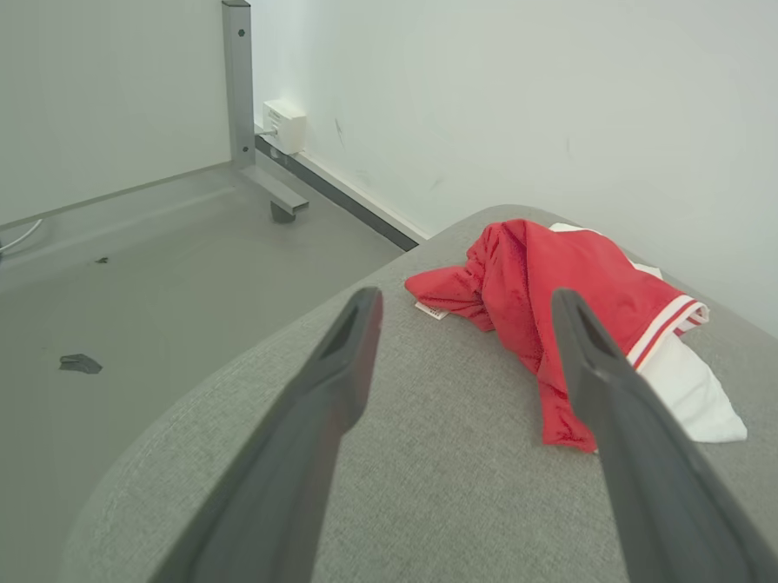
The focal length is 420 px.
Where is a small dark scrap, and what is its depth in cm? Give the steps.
Position in the image: (80, 363)
Edges: (59, 360), (102, 366)
Size in pixels = sqrt((102 - 59)**2 + (366 - 360)**2) = 43 px
True size ~ 6.0 cm
Distance = focal length * true size / size in pixels = 420 * 6.0 / 43 = 58.6 cm
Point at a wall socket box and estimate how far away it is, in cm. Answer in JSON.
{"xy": [285, 124], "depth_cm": 88.0}
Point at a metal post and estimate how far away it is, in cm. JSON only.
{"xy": [237, 79], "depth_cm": 73.5}
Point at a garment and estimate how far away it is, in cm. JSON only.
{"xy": [595, 280], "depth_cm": 26.8}
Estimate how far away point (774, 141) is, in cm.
48.0
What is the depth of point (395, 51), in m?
0.70
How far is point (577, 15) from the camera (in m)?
0.54
